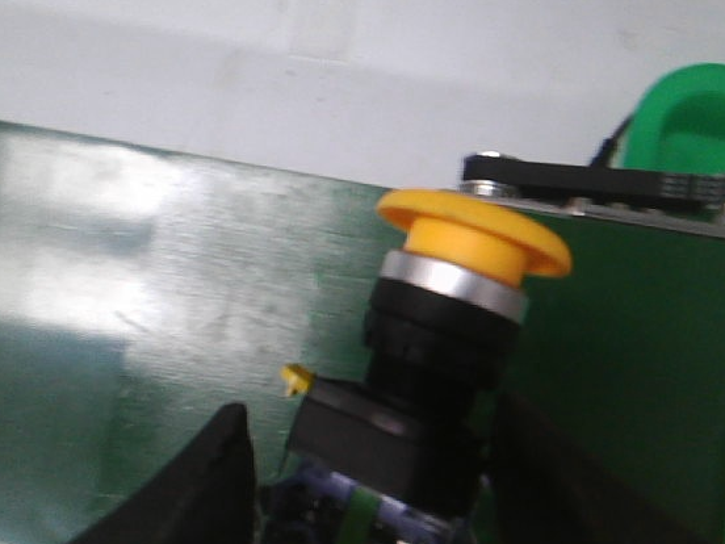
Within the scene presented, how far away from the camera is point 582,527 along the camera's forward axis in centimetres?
7.4

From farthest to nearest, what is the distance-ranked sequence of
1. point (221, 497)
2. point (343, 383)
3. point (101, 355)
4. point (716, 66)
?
point (716, 66) > point (101, 355) > point (343, 383) > point (221, 497)

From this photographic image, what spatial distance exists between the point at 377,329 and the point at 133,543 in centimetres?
5.2

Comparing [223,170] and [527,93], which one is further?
[527,93]

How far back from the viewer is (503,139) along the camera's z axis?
12.34 inches

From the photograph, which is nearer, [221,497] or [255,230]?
[221,497]

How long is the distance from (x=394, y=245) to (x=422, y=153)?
0.095 metres

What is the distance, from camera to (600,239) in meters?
0.231

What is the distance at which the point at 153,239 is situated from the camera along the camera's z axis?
0.755 feet

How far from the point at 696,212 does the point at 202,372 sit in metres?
0.189

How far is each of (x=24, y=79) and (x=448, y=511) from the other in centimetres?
30.3

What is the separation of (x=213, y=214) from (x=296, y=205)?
0.030 m

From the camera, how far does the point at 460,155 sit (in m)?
0.312

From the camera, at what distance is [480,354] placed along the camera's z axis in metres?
0.108

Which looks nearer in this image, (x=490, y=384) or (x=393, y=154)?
(x=490, y=384)

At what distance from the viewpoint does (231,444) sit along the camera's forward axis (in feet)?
0.317

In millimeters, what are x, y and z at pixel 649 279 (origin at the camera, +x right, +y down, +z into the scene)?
(101, 3, 229)

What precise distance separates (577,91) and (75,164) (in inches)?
9.05

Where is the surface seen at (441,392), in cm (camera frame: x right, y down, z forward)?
(1.3, 2.0, 10.8)

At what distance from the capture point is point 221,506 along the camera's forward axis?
0.300 feet

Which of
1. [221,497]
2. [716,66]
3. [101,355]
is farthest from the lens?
[716,66]

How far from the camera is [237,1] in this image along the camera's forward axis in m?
0.322

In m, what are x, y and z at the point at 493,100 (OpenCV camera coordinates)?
(0.064, -0.084, 0.317)
